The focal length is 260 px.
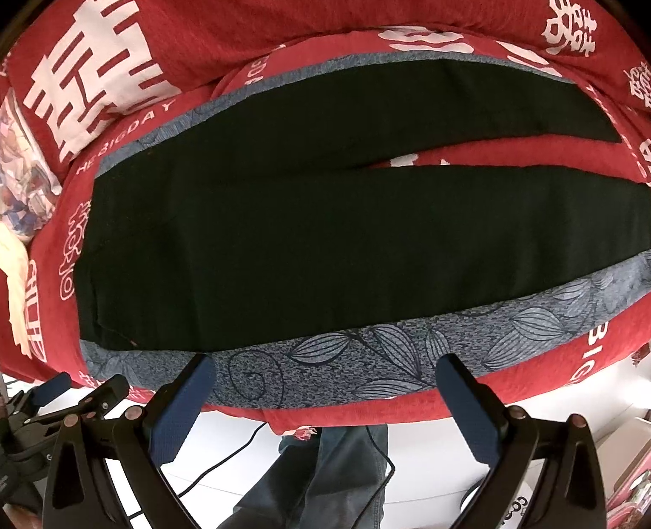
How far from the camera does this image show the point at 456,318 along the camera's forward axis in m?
0.166

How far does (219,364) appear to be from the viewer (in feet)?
0.658

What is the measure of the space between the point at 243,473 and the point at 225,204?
852mm

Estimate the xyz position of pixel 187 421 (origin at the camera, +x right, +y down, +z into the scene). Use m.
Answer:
(-0.054, 0.060, 0.078)

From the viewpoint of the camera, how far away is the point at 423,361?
0.554ft

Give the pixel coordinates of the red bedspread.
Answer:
(229, 29)

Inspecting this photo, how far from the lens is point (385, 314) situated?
0.178m

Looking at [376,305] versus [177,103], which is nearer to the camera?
[376,305]

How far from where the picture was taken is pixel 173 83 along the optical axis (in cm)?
29.7

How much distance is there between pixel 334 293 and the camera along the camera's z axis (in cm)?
18.8

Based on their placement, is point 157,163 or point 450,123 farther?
point 157,163

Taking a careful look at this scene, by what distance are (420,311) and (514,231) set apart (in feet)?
0.329

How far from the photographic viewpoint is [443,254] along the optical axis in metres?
0.173

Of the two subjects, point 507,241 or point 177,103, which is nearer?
point 507,241

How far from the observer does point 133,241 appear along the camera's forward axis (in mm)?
241

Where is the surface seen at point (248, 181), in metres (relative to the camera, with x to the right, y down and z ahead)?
(-0.068, -0.075, 0.220)

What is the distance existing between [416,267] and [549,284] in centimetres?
11.8

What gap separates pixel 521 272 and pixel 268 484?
50.9cm
